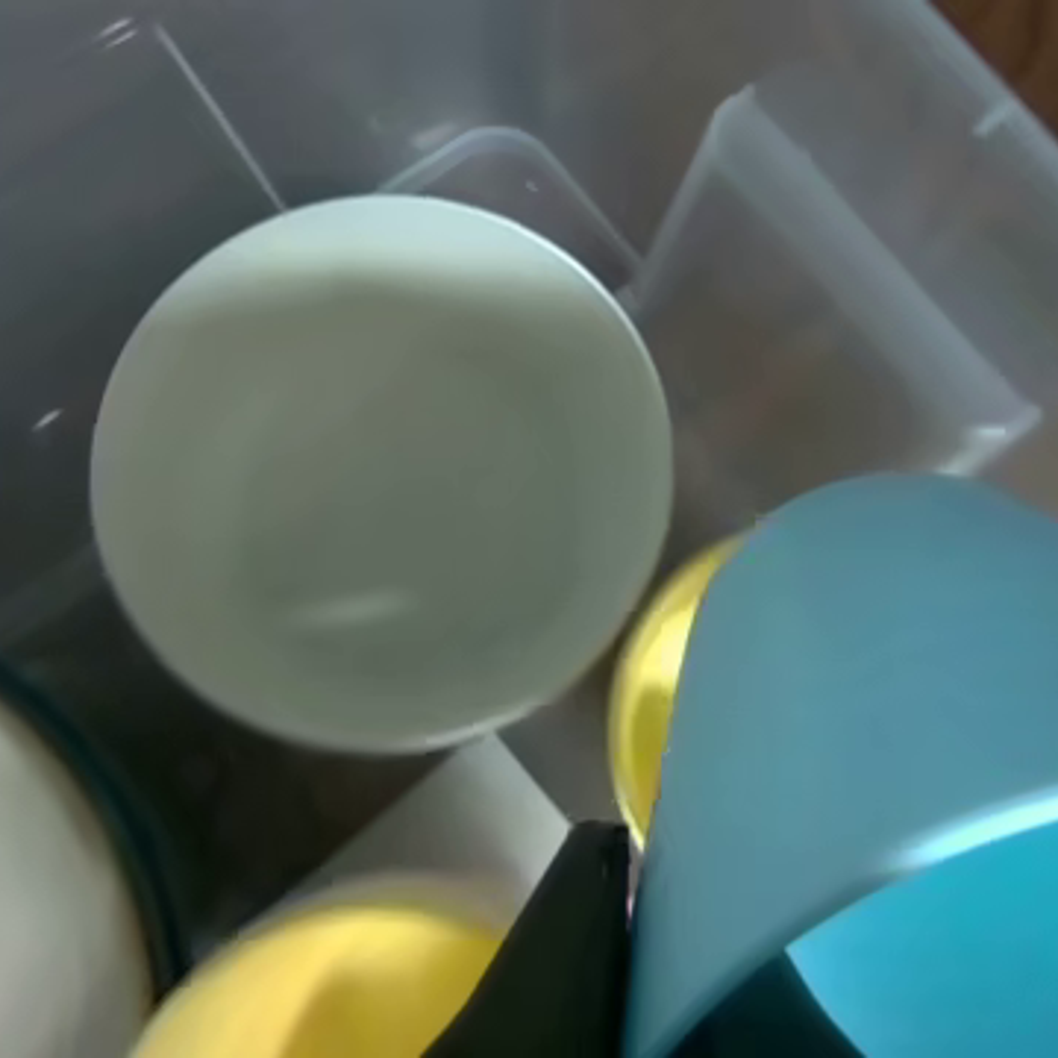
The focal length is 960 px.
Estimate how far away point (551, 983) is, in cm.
6.2
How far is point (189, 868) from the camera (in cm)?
24.1
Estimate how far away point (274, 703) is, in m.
0.19
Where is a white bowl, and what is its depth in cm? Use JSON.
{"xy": [383, 442], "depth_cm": 21.4}
